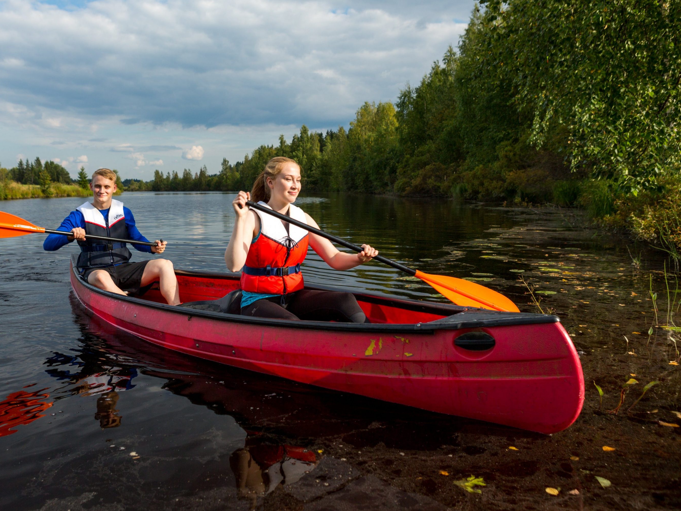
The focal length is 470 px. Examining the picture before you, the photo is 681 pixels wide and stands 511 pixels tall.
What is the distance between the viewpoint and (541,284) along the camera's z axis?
6.68 metres

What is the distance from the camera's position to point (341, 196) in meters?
50.2

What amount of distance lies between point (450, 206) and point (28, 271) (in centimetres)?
2128

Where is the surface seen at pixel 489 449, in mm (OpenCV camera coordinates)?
(847, 1107, 2706)

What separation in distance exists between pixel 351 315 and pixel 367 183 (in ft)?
177

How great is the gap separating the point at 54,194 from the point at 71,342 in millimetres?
51027

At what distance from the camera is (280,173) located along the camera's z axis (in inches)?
146

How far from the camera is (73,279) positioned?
6193 millimetres

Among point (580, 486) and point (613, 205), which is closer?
point (580, 486)

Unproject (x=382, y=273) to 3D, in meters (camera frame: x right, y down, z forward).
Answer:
(0.70, 0.30, 7.94)

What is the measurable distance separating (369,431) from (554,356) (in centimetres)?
118

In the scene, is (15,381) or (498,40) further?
(498,40)

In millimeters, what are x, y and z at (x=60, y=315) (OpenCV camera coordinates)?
(-3447, 741, 5658)

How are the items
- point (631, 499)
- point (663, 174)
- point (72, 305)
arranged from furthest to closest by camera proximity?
point (663, 174), point (72, 305), point (631, 499)

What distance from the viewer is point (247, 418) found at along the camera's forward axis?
123 inches

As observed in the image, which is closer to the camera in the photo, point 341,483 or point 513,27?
point 341,483

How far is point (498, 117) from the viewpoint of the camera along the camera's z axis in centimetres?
2815

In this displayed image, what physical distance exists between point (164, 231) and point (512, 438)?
15.1m

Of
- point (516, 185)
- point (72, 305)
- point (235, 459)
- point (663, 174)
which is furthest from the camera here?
point (516, 185)

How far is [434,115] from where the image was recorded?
41.0 metres

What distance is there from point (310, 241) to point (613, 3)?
20.7ft

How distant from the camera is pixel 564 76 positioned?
8.16 m

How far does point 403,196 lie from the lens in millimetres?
41630
